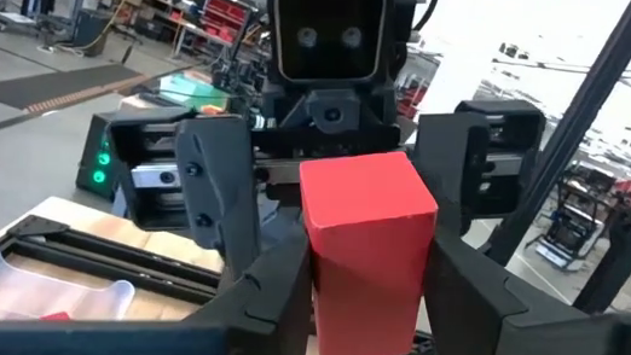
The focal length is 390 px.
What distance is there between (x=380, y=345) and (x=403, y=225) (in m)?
0.045

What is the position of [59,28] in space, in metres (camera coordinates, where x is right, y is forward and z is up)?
(-3.213, 5.023, 1.879)

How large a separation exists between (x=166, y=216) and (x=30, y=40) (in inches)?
241.27

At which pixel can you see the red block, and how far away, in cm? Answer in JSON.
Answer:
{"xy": [364, 254], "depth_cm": 9.4}

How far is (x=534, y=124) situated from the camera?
0.168 metres

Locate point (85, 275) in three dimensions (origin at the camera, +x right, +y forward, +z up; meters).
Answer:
(-0.344, 0.595, -0.147)

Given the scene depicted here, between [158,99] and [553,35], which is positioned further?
[553,35]

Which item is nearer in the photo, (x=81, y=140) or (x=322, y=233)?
(x=322, y=233)

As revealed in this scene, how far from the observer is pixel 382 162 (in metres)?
0.108

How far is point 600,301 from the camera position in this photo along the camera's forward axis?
0.713 meters

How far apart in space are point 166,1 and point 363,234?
20.031 ft

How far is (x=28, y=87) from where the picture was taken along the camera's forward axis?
3.682 metres

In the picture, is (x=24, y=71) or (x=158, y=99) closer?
(x=158, y=99)

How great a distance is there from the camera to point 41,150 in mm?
2794

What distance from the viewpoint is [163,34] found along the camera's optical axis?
5537mm

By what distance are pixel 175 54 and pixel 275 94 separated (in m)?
6.000

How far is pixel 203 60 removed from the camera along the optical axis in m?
5.613

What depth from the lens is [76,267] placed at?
0.595 meters
